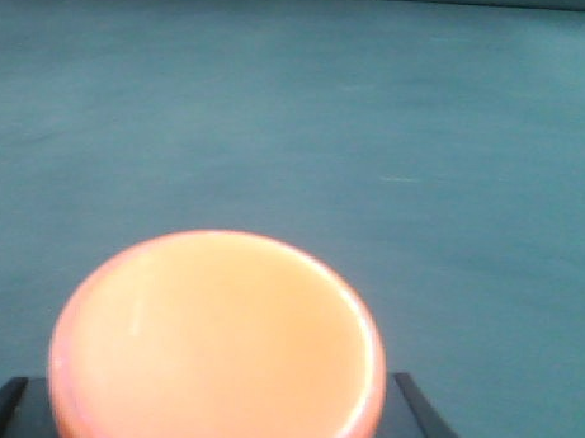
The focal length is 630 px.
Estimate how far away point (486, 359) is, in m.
0.322
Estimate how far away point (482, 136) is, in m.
0.468
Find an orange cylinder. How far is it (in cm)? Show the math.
Pixel: (216, 373)
Endpoints: (52, 400), (382, 400)
Size in the image = 382 - 52 = 330 px
Real size ≈ 4.4 cm
Distance = focal length * real size / size in the image = 630 * 4.4 / 330 = 8.4 cm
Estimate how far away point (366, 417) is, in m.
0.082
